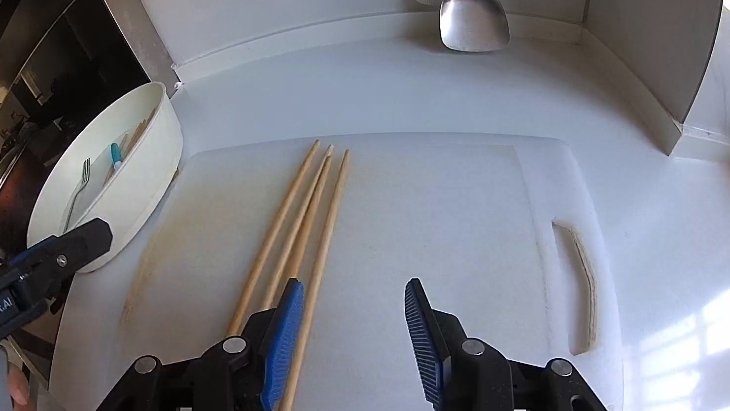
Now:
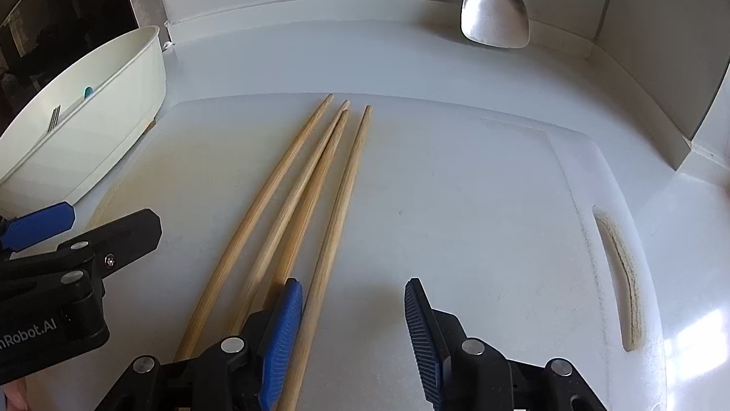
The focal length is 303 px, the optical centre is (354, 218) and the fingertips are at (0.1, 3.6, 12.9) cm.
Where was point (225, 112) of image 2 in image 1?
[234, 162]
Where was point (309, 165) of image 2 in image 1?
[302, 209]
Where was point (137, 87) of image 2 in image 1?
[158, 149]
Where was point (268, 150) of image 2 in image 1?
[270, 199]
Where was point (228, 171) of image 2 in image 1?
[241, 220]
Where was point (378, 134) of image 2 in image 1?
[357, 175]
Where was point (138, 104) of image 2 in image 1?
[161, 163]
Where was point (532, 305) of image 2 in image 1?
[478, 317]
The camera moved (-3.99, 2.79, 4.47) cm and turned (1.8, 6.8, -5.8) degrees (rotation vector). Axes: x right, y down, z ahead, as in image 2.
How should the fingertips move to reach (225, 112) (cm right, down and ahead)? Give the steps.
In image 1: (234, 162)
Lens distortion: too large to triangulate
Depth by eye: about 22.4 cm
Right of the camera: about -10.7 cm
Down from the camera: about -8.8 cm
Offset = (right, down, depth) - fingertips = (-10.7, -8.8, 22.4) - (0.1, 3.6, 12.9) = (-10.8, -12.4, 9.5) cm
Between the fingers? no
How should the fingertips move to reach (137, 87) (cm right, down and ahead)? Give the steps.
In image 1: (158, 149)
Lens distortion: too large to triangulate
Depth by eye: about 19.6 cm
Right of the camera: about -19.0 cm
Down from the camera: about -11.4 cm
Offset = (right, down, depth) - fingertips = (-19.0, -11.4, 19.6) - (0.1, 3.6, 12.9) = (-19.1, -15.0, 6.7) cm
Between the fingers? no
